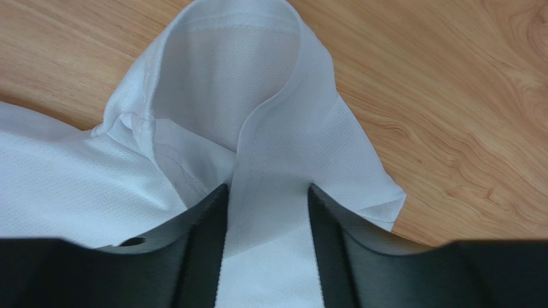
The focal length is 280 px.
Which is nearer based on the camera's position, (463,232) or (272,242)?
(272,242)

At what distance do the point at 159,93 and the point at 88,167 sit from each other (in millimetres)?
50

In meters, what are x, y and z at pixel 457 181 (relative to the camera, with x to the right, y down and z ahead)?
(0.135, 0.021, 0.199)

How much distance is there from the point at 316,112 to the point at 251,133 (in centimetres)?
3.6

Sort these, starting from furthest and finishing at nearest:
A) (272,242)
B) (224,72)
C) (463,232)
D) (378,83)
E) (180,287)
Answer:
(463,232), (272,242), (378,83), (224,72), (180,287)

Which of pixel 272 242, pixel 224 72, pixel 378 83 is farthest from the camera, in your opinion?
pixel 272 242

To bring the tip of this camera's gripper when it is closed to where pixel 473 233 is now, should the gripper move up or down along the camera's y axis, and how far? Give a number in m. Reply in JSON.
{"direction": "down", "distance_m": 0.051}

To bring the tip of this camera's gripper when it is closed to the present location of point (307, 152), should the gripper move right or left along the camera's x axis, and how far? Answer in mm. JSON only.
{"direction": "right", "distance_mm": 21}

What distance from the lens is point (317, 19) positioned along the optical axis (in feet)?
0.424

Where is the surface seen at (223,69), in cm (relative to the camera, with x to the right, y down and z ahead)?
(-2.2, -3.9, 12.9)

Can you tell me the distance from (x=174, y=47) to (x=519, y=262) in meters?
0.124

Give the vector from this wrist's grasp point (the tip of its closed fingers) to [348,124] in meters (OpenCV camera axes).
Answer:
(0.044, -0.033, 0.004)

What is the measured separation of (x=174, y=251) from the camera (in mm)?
64

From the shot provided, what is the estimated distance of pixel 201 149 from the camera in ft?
0.459

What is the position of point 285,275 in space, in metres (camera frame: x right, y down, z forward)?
(0.010, 0.086, 0.193)

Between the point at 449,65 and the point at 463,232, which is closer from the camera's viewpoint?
the point at 449,65

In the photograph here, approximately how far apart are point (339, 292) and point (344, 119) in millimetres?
98

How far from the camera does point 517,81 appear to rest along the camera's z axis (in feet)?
0.565

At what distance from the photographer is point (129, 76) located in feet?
0.387

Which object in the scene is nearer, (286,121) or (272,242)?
(286,121)

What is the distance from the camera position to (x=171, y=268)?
2.42 inches

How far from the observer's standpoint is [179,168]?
0.139m

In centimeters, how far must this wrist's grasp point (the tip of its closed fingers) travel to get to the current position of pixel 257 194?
1.1

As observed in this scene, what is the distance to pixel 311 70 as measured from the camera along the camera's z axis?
0.136 meters

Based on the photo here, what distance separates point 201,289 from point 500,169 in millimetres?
229

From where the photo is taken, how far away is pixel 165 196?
144mm

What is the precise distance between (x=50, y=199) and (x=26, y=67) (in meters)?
0.063
